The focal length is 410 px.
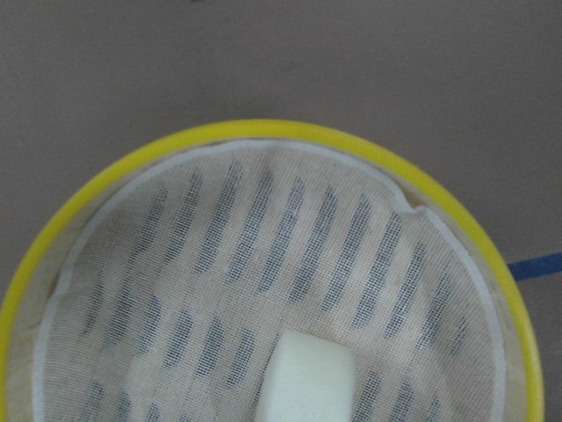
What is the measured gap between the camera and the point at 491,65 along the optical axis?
226mm

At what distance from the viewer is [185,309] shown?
7.98 inches

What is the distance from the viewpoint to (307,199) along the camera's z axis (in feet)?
0.66

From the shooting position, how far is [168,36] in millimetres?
227

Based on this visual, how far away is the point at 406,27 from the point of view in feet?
0.75

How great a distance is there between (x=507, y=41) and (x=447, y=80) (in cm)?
3.9

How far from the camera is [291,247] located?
203 mm

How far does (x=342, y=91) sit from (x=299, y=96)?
0.082 feet

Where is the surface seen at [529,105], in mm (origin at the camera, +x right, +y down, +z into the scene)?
(137, -59, 225)

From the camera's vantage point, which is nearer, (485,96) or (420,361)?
(420,361)

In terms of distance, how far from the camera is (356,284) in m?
0.20

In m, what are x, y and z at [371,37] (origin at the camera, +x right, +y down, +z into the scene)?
(0.050, -0.099, 0.230)

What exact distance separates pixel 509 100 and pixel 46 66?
0.847 feet

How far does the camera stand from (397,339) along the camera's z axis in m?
0.20

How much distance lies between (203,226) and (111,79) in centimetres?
10.2

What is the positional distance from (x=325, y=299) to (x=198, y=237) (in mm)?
70

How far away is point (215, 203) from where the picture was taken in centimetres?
20.1

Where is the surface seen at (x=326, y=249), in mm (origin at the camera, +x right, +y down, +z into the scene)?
(22, 18, 202)

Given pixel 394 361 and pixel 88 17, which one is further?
pixel 88 17

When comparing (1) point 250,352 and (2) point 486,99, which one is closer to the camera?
(1) point 250,352

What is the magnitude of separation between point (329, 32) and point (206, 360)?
0.19m
